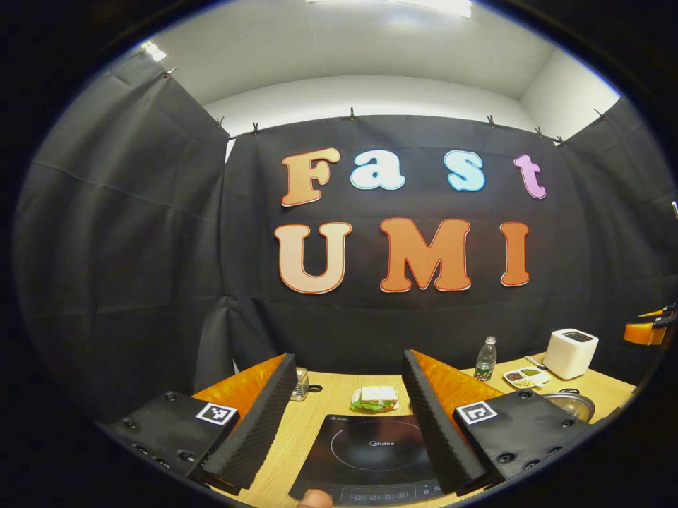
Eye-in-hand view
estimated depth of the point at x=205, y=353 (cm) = 68.2
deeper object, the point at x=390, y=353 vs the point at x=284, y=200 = point at x=284, y=200
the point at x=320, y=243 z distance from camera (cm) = 89.5
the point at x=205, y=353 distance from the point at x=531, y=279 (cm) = 142.4
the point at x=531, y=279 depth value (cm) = 74.3
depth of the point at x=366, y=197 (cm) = 89.2
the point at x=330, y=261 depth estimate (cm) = 87.9
